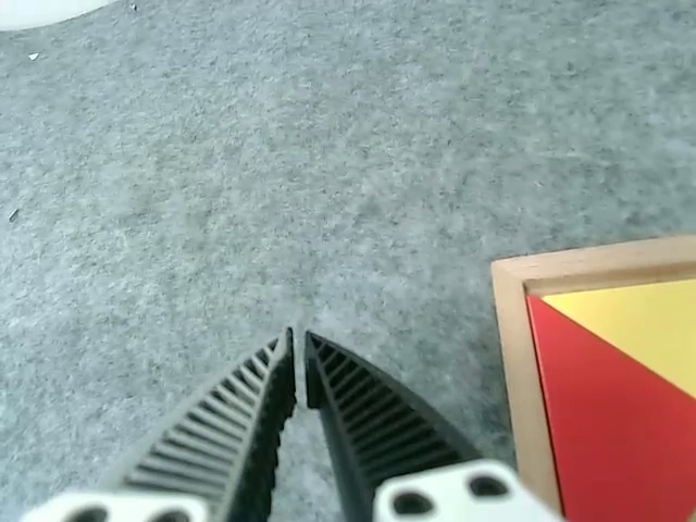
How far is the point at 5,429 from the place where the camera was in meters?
0.199

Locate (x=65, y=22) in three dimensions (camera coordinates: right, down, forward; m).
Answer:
(-0.197, -0.170, 0.342)

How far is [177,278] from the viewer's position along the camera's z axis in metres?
0.206

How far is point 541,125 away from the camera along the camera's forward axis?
0.182m

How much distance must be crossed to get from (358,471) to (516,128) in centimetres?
14.7

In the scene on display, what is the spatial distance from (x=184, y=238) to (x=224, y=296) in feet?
0.129

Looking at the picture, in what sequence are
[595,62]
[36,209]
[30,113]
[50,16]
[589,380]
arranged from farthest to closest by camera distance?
1. [50,16]
2. [30,113]
3. [36,209]
4. [595,62]
5. [589,380]

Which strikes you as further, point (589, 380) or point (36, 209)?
point (36, 209)

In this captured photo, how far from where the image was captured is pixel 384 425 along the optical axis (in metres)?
0.091

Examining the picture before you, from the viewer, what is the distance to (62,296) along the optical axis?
22.4cm

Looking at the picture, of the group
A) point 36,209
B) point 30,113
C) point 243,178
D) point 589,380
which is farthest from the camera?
point 30,113

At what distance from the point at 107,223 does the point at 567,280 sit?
203 mm

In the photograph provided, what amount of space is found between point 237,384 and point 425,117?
142mm

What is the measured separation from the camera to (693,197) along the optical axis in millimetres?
153

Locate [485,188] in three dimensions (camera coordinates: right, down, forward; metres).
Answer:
(0.050, -0.028, 0.178)

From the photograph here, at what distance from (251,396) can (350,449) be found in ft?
0.079

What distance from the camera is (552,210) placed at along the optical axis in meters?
0.166

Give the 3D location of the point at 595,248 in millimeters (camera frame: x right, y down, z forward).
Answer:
(77, -5, 154)

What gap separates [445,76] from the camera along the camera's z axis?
208 millimetres

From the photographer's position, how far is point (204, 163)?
232 mm

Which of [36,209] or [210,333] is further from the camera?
[36,209]

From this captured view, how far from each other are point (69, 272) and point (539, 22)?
235mm

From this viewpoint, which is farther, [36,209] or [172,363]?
[36,209]
